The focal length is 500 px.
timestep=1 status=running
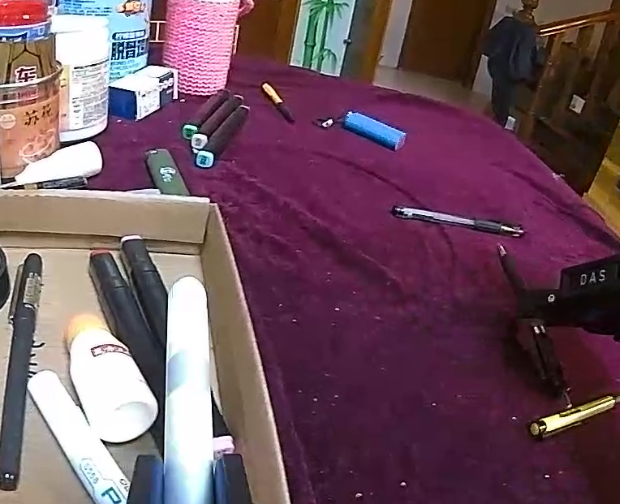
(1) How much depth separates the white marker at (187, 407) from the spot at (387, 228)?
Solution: About 0.269 m
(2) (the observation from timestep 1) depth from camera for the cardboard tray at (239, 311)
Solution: About 0.216 m
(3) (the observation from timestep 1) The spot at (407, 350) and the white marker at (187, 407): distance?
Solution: About 0.180 m
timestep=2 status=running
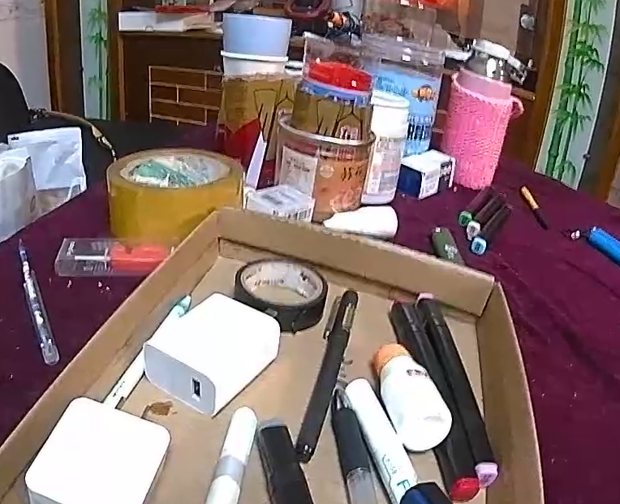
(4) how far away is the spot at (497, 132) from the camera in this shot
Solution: About 0.581 m
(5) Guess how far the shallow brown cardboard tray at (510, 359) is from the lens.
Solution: About 0.263 m
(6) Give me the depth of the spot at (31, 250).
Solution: About 0.338 m
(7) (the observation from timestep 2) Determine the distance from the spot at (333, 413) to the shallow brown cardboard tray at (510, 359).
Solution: About 0.109 m
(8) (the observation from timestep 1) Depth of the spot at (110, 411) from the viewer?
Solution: About 0.167 m
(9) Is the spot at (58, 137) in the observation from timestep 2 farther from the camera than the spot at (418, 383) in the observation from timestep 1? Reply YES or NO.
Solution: YES
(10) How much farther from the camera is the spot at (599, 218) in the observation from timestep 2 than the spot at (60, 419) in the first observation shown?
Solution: 0.485 m
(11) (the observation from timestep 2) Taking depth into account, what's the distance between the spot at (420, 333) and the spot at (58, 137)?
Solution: About 1.006 m
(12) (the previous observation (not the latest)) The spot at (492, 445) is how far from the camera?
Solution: About 0.239 m
